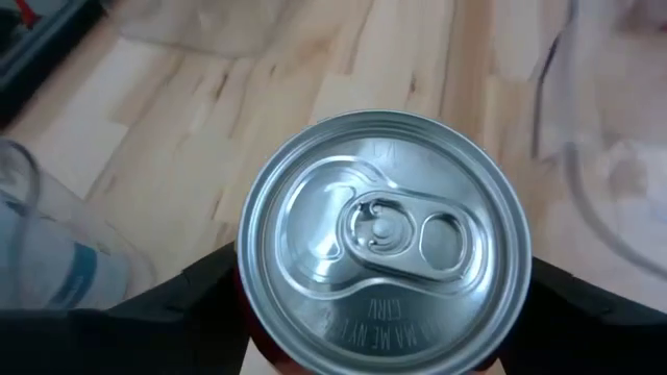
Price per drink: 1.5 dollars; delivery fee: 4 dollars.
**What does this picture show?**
A close view from above of a drink can between dark gripper fingers, over a wooden surface with some clear, see-through items around it.

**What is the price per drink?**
The price per drink is 1.5 dollars.

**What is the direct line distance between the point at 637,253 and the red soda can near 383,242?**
23.0cm.

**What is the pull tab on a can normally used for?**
Opening the can.

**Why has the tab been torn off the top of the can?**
The tab hasn't been torn off; it is still attached to the lid.

